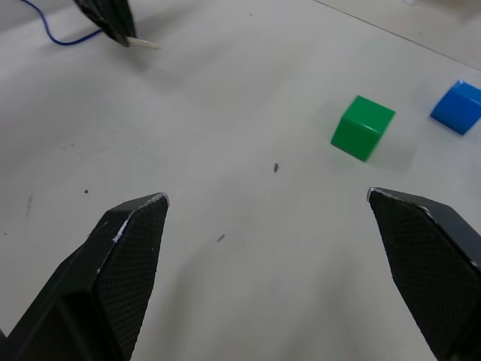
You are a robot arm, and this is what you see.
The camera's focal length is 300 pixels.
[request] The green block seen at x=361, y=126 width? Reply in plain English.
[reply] It's about 2.9 centimeters across.
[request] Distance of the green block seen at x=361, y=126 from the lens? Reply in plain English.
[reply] It's about 19.9 centimeters away.
